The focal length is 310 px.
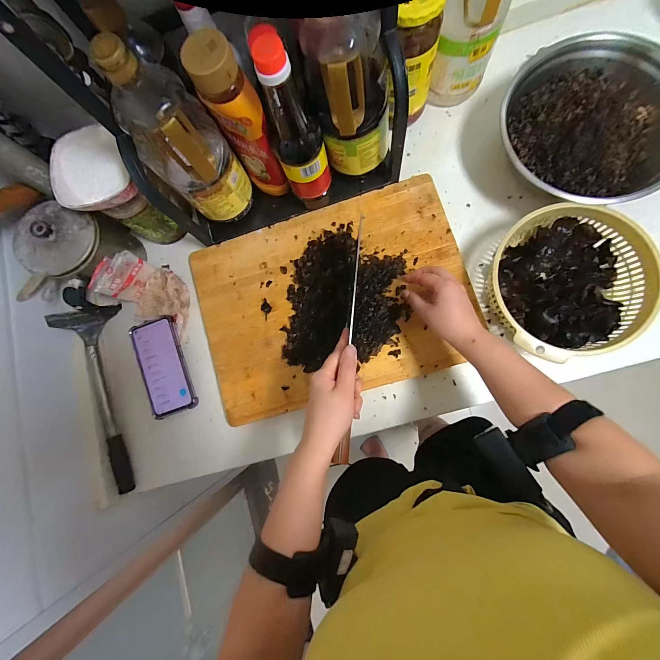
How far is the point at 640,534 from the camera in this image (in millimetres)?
230

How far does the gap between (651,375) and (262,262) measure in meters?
1.59

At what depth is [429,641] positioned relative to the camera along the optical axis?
0.20 m

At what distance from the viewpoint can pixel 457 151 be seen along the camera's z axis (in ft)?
1.70

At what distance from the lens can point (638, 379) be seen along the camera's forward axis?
1.27 metres

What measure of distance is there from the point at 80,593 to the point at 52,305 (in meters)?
0.44

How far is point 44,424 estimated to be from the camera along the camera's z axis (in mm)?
462

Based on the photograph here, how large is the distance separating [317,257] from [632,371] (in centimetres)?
153.4

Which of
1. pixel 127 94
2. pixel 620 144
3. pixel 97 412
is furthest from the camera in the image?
pixel 97 412

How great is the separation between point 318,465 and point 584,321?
1.314 feet

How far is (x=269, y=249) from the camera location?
0.53 meters

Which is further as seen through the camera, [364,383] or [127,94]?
[364,383]

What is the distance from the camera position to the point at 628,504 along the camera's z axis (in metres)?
0.24

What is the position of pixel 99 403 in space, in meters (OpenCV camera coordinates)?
(-0.397, 0.127, 0.530)

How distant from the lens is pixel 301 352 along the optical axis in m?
0.50

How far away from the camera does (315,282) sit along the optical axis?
1.613 ft

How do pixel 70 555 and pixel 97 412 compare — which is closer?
pixel 70 555

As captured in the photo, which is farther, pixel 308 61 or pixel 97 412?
pixel 97 412

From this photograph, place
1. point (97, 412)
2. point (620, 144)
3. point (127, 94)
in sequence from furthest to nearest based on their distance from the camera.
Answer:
1. point (97, 412)
2. point (620, 144)
3. point (127, 94)

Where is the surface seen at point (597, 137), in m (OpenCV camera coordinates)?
(0.373, -0.268, 0.430)

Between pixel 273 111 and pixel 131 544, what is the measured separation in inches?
28.52

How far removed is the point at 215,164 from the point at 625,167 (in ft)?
1.90

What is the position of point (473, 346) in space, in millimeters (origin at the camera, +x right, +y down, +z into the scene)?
(166, 19, 355)
